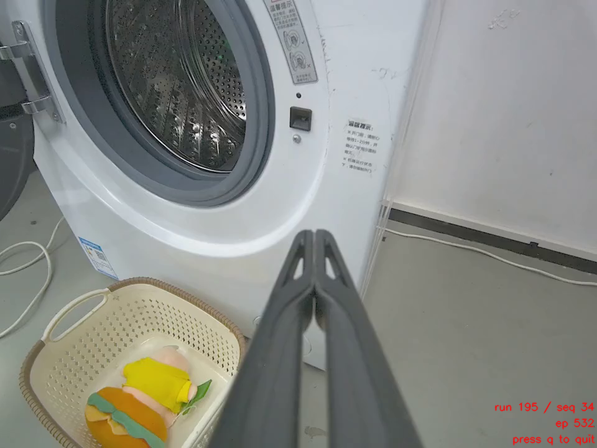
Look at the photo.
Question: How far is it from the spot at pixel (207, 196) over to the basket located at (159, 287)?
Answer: 23.5 centimetres.

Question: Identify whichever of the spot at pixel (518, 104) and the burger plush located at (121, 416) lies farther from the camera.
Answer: The spot at pixel (518, 104).

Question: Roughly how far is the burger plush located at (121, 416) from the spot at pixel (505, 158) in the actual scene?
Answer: 91.8 centimetres.

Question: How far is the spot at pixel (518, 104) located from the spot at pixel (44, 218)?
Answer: 134.1 centimetres.

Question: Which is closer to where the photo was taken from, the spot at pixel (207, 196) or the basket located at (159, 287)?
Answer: The spot at pixel (207, 196).

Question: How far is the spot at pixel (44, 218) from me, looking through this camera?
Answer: 95.1 centimetres.

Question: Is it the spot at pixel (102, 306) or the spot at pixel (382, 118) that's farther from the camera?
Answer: The spot at pixel (102, 306).

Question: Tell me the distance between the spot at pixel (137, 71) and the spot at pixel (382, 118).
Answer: 44.3 centimetres.

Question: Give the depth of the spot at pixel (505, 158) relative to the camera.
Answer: 71.5 centimetres.

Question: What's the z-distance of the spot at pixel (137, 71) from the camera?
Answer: 49.6 centimetres.

